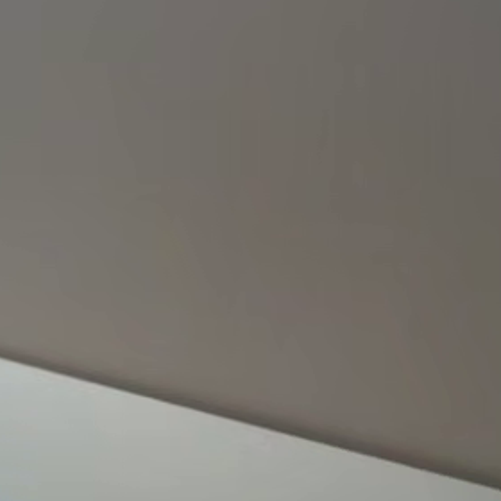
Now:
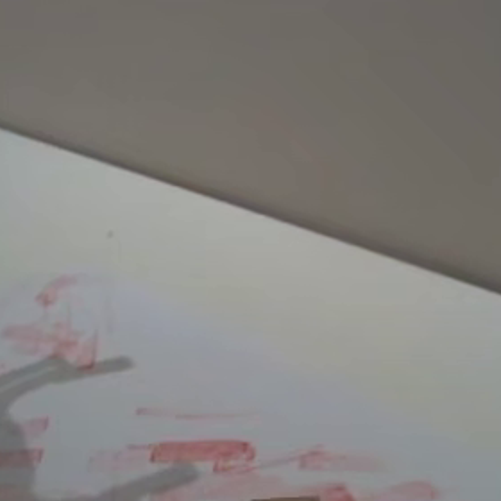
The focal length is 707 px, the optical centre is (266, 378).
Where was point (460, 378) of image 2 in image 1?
[121, 480]
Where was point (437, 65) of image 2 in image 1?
[78, 229]
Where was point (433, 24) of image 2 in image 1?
[68, 199]
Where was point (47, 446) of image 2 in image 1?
out of view
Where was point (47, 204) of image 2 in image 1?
out of view
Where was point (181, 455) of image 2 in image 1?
out of view
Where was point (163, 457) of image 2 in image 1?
out of view
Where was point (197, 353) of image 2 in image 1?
out of view
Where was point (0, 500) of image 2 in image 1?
out of view
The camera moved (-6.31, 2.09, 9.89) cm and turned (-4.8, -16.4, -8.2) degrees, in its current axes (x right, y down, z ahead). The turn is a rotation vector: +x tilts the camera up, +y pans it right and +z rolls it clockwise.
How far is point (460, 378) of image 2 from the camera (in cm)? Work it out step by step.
Same point in image 1: (121, 480)
Lens distortion: small
Corrected for the turn = (121, 480) rotated by (4.8, 16.4, 8.2) degrees = (317, 412)
Shift in x = 317 - 460 = -143 px
Pixels from centre = 317 - 266 = 51 px
Depth = (focal length * move right - pixels from centre * move ahead) / shift = (707 * (-6.31) - 51 * 9.89) / (-143) = (-4461.17 - 504.39) / (-143) = -4965.56 / (-143) = 34.7 cm
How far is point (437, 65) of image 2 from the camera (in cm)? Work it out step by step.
Same point in image 1: (78, 229)
Lens distortion: small
Corrected for the turn = (78, 229) rotated by (4.8, 16.4, 8.2) degrees = (309, 160)
Shift in x = 309 - 437 = -128 px
Pixels from centre = 309 - 266 = 43 px
Depth = (focal length * move right - pixels from centre * move ahead) / shift = (707 * (-6.31) - 43 * 9.89) / (-128) = (-4461.17 - 425.27) / (-128) = -4886.44 / (-128) = 38.2 cm
